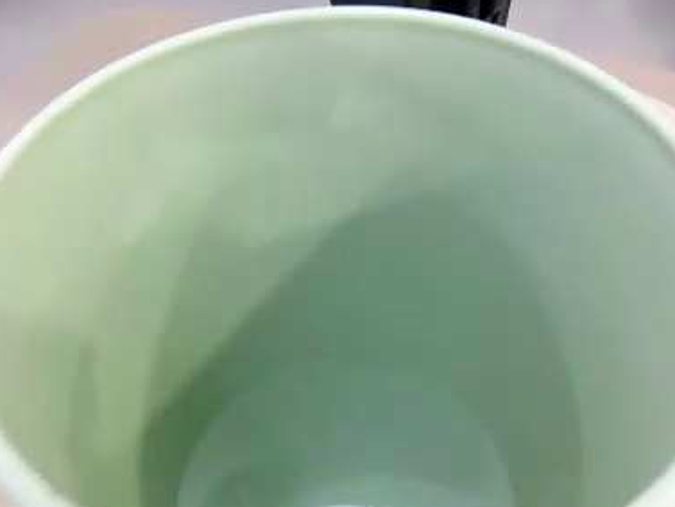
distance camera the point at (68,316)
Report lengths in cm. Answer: 10.0cm
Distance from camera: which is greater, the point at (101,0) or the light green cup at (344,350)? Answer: The point at (101,0)
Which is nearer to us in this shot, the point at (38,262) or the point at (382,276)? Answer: The point at (38,262)
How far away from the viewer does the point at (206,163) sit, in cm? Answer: 11.6cm
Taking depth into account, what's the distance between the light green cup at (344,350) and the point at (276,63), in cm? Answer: 6.4cm
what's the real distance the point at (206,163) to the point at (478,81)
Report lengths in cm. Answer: 5.0cm
